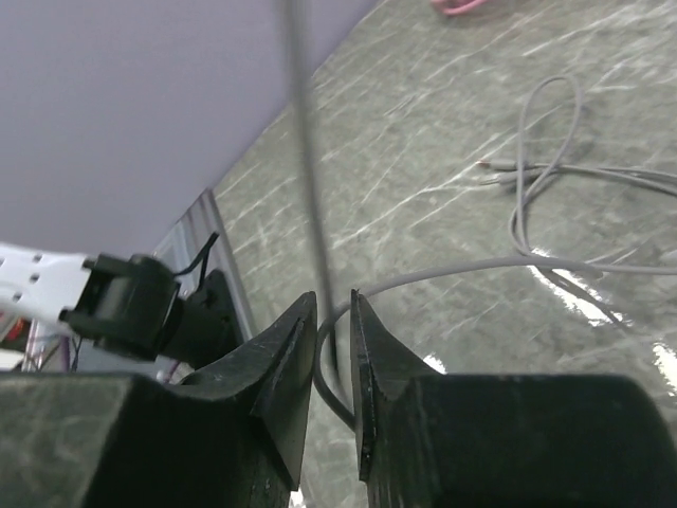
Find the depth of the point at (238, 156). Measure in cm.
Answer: 66
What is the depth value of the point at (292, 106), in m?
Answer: 0.61
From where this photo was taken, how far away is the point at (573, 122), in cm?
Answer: 31
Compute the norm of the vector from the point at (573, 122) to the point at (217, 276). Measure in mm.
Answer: 409
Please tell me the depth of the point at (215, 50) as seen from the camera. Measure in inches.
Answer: 22
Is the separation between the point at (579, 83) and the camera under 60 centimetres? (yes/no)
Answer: Yes.
